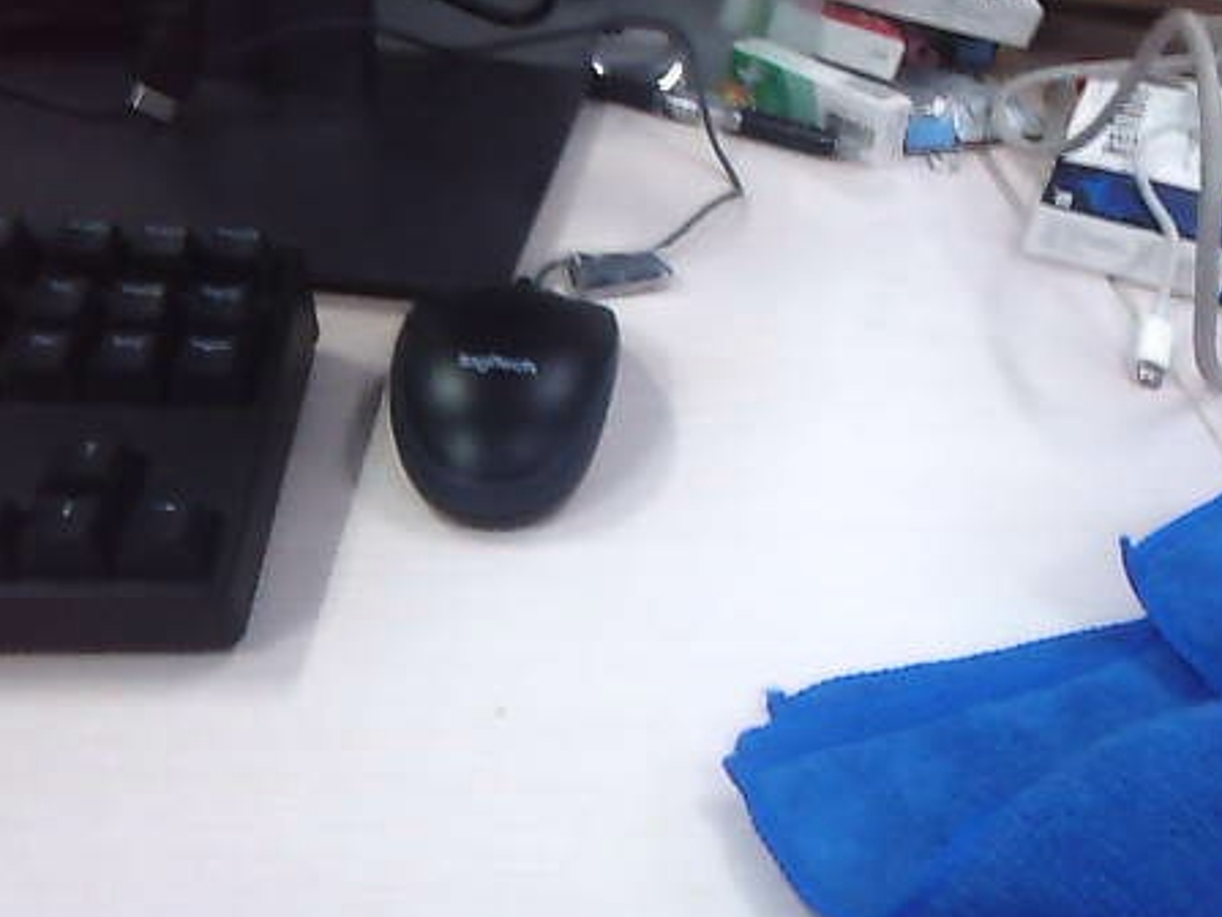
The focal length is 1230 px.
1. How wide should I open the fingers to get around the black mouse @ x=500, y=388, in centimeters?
Probably around 5.7 centimeters.
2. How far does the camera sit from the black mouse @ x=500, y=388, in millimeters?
Approximately 322 millimeters.
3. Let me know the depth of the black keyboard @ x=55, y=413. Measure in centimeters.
That's 29.9 centimeters.
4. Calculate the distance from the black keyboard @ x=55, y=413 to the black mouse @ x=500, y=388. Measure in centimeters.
My estimate is 10.5 centimeters.
